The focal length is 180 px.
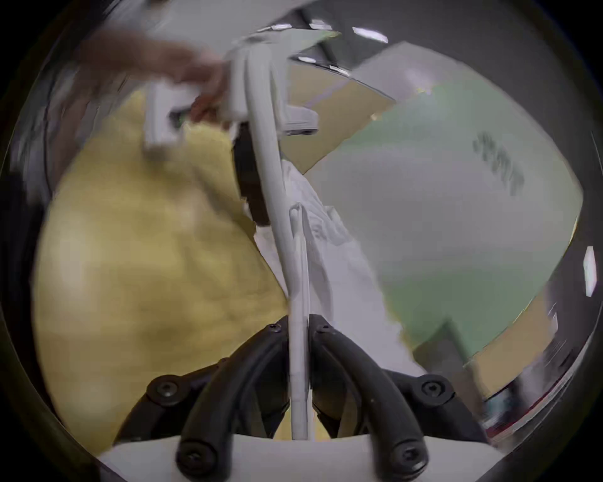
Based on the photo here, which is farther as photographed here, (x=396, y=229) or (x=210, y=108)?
(x=396, y=229)

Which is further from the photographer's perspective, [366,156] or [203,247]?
[366,156]

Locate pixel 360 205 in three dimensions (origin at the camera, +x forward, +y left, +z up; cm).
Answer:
(70.9, -24.4, 15.1)

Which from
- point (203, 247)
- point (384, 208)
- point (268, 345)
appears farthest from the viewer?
point (384, 208)

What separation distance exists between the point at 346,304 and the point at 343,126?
0.843 metres

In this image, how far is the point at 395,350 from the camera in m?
0.317

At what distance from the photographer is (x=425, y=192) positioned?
0.573 metres

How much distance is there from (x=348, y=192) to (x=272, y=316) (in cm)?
67.2

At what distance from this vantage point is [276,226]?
85 millimetres

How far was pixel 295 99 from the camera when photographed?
968 mm

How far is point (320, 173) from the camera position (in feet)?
2.676

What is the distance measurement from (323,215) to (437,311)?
22.12 inches

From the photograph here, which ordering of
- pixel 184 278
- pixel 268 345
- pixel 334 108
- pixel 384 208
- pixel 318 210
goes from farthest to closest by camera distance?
pixel 334 108, pixel 384 208, pixel 318 210, pixel 184 278, pixel 268 345

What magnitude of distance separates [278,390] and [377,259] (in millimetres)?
665

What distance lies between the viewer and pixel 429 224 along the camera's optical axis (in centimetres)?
56.0

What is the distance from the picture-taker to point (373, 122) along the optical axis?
27.21 inches

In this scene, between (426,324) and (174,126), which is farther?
(426,324)

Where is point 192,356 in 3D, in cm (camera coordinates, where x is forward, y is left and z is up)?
(9.6, 8.0, -8.4)

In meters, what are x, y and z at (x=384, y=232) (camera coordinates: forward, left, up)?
(0.651, -0.326, 0.034)

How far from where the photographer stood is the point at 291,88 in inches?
39.64

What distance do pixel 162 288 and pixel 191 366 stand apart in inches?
2.58

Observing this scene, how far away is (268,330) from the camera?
0.292 feet

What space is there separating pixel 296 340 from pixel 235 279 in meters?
0.117
